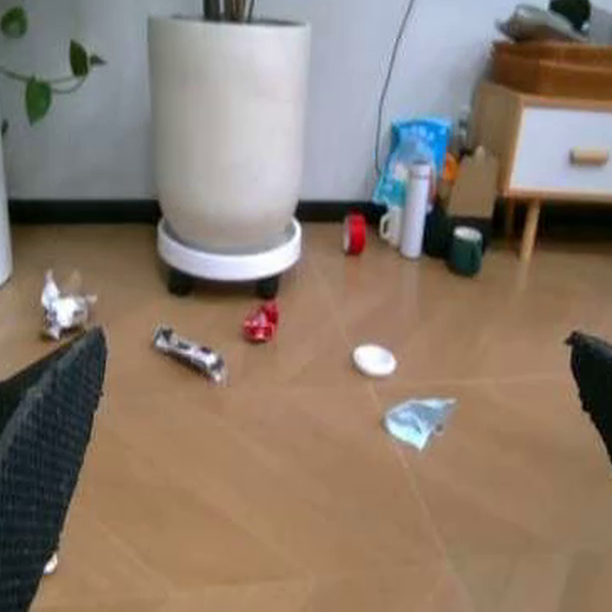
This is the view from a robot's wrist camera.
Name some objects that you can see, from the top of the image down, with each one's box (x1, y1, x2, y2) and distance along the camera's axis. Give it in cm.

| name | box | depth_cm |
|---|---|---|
| white plant pot | [148, 18, 310, 253] | 120.7 |
| blue plastic package | [374, 117, 451, 208] | 172.7 |
| white thermos bottle | [399, 161, 433, 258] | 163.9 |
| red tape roll | [344, 213, 366, 255] | 164.5 |
| dark green cup | [446, 226, 483, 277] | 158.0 |
| silver candy wrapper | [40, 270, 97, 340] | 121.2 |
| red candy wrapper | [243, 302, 278, 344] | 123.8 |
| silver candy wrapper | [153, 325, 226, 384] | 110.8 |
| white round lid | [352, 344, 397, 377] | 119.7 |

